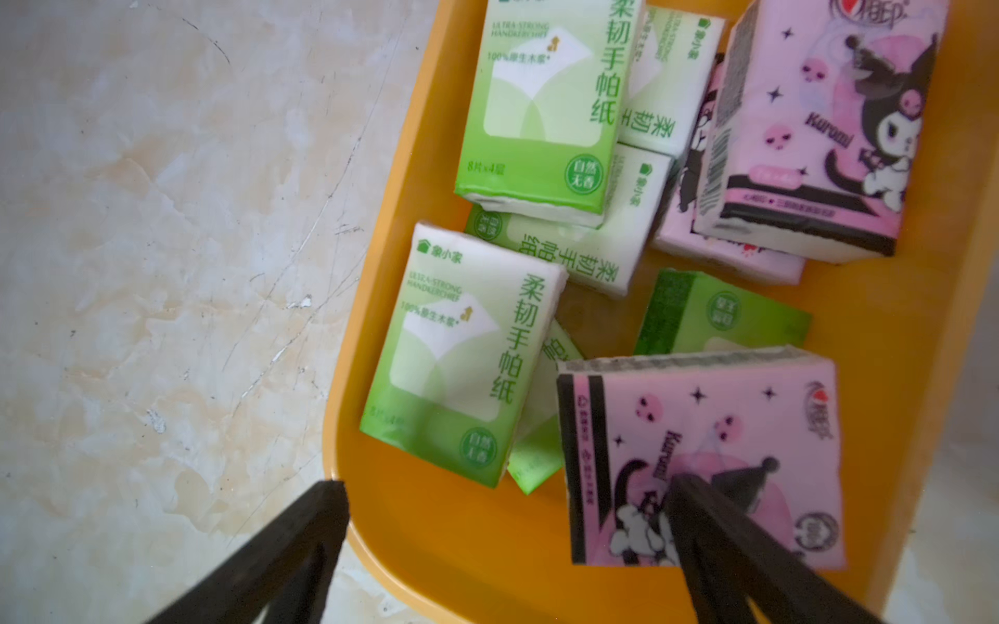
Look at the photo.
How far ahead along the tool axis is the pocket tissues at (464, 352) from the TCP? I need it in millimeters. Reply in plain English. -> Looking down the gripper's axis, the fingertips are behind the pocket tissues at (464, 352) by 38 mm.
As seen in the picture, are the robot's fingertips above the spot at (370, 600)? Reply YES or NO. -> YES.
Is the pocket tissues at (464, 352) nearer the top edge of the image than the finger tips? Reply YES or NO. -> YES.
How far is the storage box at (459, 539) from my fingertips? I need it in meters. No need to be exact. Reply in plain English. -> Measured from the fingertips, the storage box at (459, 539) is 0.05 m away.
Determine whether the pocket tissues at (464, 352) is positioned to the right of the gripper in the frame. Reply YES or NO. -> NO.
